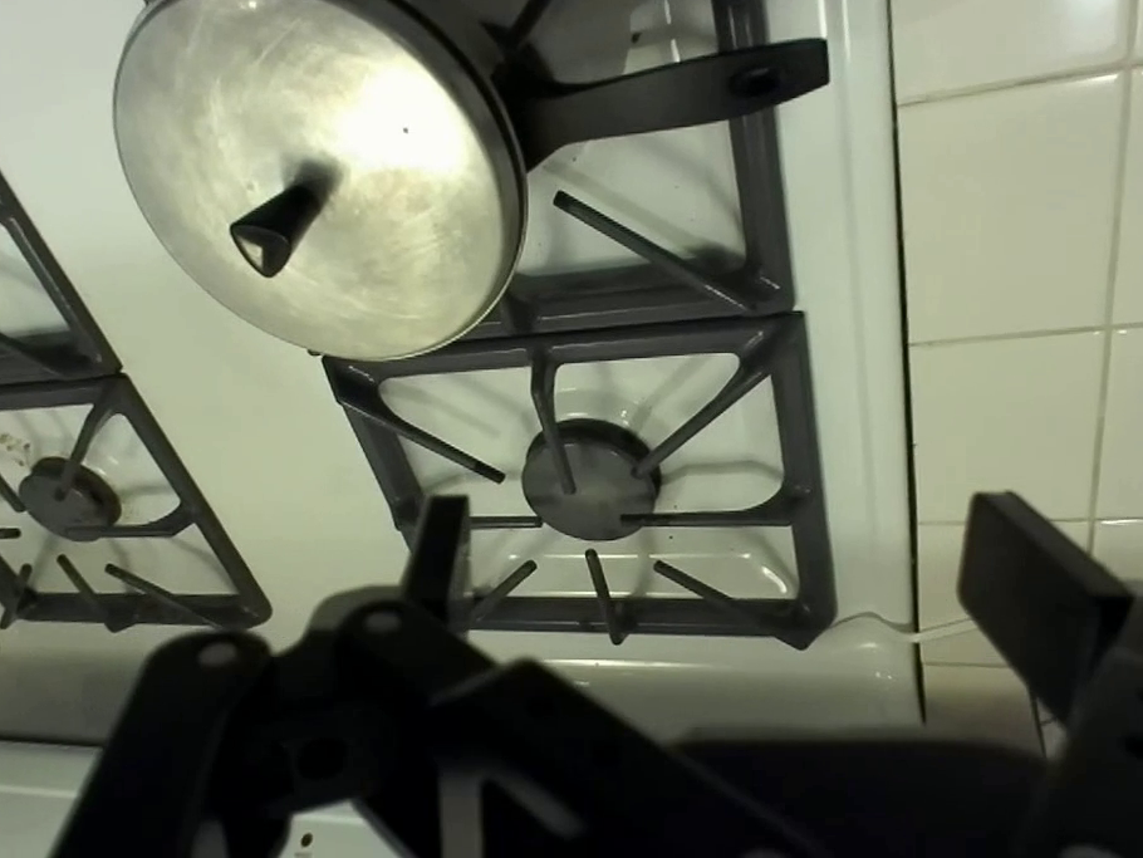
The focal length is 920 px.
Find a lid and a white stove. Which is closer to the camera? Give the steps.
Lid: pixel (323, 165), depth ≈ 32.9 cm
White stove: pixel (16, 18), depth ≈ 44.1 cm
Depths: 32.9 < 44.1
Closer: lid
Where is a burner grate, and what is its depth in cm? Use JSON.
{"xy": [764, 341], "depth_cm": 44.4}
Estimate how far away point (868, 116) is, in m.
0.37
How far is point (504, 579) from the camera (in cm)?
59.5
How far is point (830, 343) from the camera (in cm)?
44.1
